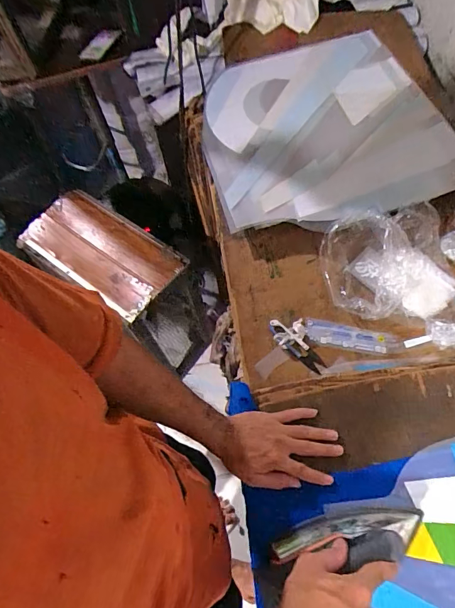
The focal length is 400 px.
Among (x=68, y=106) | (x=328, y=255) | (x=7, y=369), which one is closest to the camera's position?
(x=7, y=369)

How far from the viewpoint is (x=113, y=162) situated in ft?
5.42

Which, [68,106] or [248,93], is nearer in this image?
[248,93]

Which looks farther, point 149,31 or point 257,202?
point 149,31

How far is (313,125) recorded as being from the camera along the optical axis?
2.710ft

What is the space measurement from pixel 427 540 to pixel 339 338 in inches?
12.30

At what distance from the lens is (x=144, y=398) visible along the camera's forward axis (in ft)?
1.55

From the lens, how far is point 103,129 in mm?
1588

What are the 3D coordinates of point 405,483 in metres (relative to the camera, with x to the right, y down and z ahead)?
(0.251, 0.252, 0.560)

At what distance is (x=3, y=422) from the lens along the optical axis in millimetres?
238

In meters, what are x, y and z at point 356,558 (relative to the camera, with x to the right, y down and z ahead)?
(0.141, 0.280, 0.438)

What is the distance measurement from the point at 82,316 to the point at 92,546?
208 mm

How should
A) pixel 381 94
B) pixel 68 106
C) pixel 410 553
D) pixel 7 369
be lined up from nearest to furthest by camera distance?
1. pixel 7 369
2. pixel 410 553
3. pixel 381 94
4. pixel 68 106

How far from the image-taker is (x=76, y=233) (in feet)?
3.79

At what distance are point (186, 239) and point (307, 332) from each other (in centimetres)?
115.1

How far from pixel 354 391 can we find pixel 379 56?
2.521 ft

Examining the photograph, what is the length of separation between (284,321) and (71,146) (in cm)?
128.1

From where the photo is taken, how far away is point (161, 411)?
0.50 m

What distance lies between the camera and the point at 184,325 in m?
1.55

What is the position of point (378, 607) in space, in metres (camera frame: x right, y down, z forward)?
(0.185, 0.373, 0.490)

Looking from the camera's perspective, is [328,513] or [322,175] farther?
[322,175]

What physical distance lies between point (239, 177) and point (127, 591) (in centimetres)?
70.0

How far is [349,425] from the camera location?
601mm
